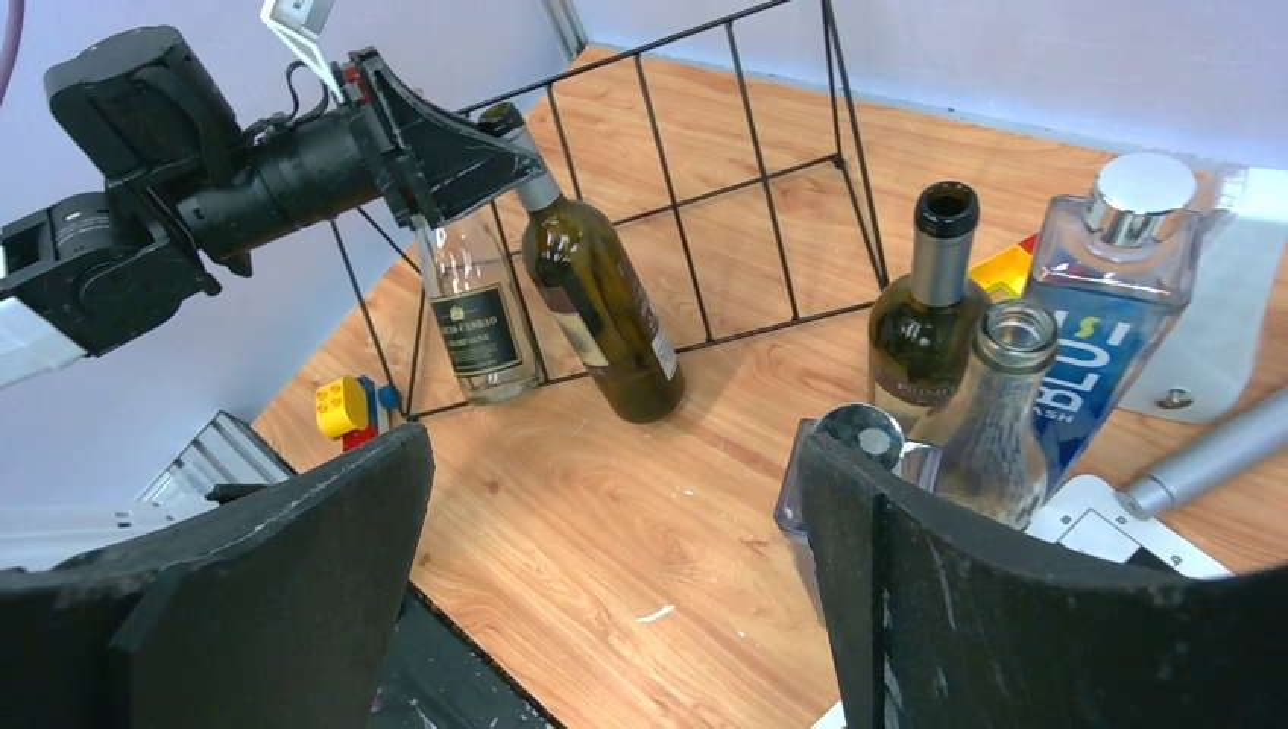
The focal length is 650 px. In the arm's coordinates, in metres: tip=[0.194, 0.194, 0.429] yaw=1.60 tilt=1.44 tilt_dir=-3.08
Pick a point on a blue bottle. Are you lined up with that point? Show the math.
Blue bottle: at (1115, 254)
Where the gripper would land, going straight down: (792, 664)
Error right in the picture ~ 0.179 m
Error up in the picture ~ 0.120 m
Picture right, in the arm's axes = (cos(yaw), sin(yaw)) = (cos(1.60), sin(1.60)) = (-0.029, 1.000)
Picture up, in the arm's axes = (-sin(yaw), cos(yaw)) = (-1.000, -0.029)
Move = error right * picture right + error up * picture up = 0.179 * (-0.029, 1.000) + 0.120 * (-1.000, -0.029) = (-0.125, 0.176) m
New position = tip + move = (0.194, 0.194) + (-0.125, 0.176) = (0.069, 0.370) m
Length of the move = sqrt((-0.125)**2 + 0.176**2) = 0.216 m
Lined up (within 0.02 m)? 0.216 >= 0.02, so no
